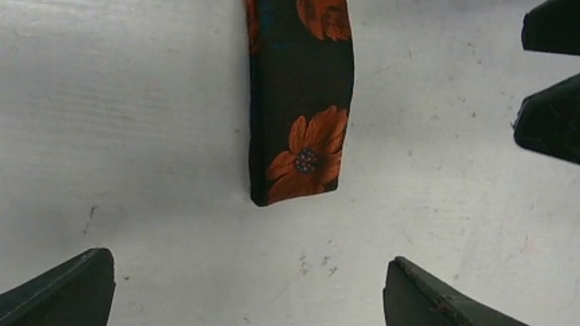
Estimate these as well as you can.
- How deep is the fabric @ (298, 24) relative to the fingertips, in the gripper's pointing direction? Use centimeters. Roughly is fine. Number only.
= 8
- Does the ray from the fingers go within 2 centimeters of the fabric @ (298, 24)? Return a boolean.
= False
